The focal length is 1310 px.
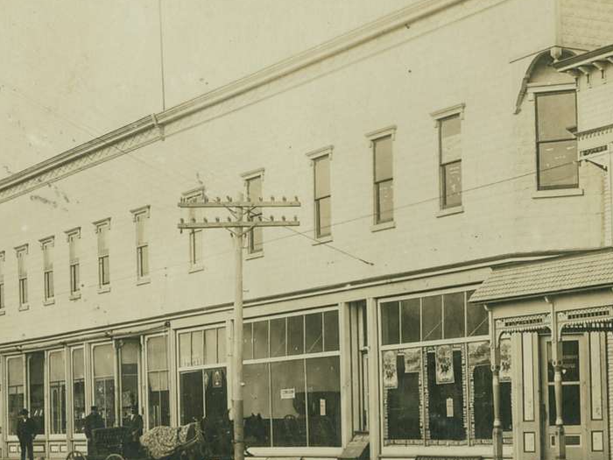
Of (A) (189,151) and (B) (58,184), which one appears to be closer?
(A) (189,151)

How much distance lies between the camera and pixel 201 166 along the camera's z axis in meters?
34.1

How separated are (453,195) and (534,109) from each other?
2.70 meters

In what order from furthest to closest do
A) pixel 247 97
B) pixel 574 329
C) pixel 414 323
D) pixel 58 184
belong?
pixel 58 184 > pixel 247 97 > pixel 414 323 > pixel 574 329

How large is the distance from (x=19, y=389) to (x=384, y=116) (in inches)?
901

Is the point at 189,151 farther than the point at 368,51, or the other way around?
the point at 189,151

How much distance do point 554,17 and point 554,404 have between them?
22.7 ft

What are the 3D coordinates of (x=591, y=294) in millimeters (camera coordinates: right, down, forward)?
(4399, 1000, 20208)

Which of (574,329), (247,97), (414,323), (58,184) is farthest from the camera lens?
(58,184)

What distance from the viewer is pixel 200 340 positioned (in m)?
34.6

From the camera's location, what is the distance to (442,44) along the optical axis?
2581cm

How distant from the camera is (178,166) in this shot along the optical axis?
35328 mm

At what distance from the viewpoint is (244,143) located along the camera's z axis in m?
32.2

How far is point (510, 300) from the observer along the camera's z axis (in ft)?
71.5

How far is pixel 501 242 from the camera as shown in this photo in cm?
2419

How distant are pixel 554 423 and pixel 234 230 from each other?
928 cm

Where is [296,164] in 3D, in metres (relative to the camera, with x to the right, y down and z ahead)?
(-0.23, -1.52, 30.27)

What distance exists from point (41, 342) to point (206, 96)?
13.6m

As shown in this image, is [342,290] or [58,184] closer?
[342,290]

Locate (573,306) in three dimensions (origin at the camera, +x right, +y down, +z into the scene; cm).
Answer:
(419, 120, 2057)

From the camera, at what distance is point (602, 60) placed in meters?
22.4

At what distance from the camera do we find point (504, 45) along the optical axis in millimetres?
24331

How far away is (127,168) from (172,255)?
12.2 ft
